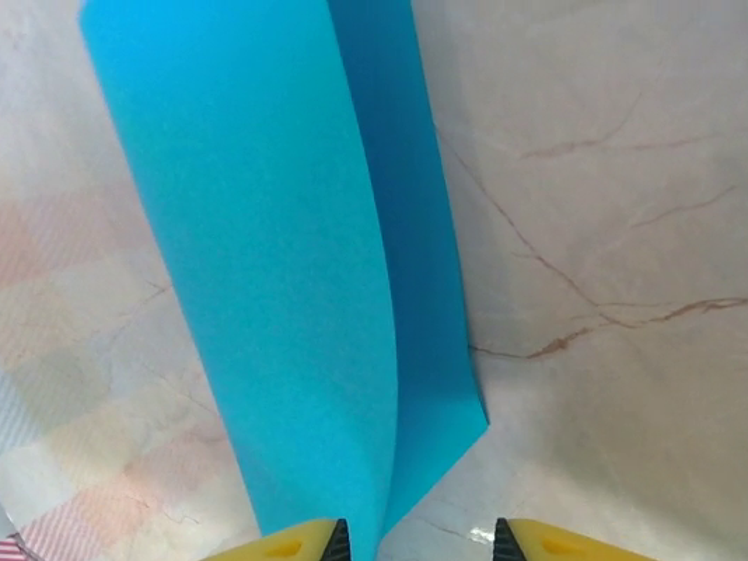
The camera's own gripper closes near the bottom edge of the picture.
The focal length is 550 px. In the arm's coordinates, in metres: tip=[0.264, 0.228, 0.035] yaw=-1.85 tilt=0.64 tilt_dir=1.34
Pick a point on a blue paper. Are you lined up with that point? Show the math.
Blue paper: pixel (276, 209)
Going straight down, the gripper lands at: (497, 462)
Offset right in the image ≈ -0.050 m
Offset up in the image ≈ 0.046 m
Image right, in the arm's axes = (cos(yaw), sin(yaw)) = (cos(-1.85), sin(-1.85)) = (-0.276, -0.961)
Image up, in the arm's axes = (-sin(yaw), cos(yaw)) = (0.961, -0.276)
Move = offset right * image right + offset up * image up = -0.050 * (-0.276, -0.961) + 0.046 * (0.961, -0.276) = (0.058, 0.035) m
Goal = tip + move = (0.264, 0.228) + (0.058, 0.035) = (0.322, 0.263) m
Length of the move = sqrt(0.058^2 + 0.035^2) = 0.068 m
Lined up (within 0.02 m)? 0.068 >= 0.02, so no
